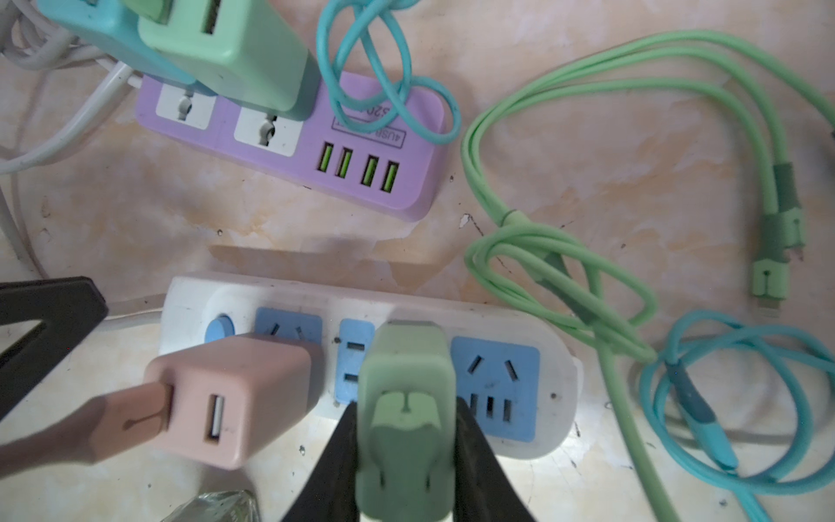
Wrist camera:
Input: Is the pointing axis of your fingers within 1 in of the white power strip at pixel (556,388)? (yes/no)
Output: no
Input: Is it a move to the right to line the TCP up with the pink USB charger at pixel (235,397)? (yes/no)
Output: no
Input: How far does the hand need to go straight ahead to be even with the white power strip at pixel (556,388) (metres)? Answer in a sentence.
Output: Counting only the direction the gripper points, the white power strip at pixel (556,388) is ahead of the jaw tips by 0.014 m.
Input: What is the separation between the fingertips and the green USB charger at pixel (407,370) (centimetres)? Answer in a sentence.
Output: From the fingertips, the distance to the green USB charger at pixel (407,370) comes to 2.7 cm.
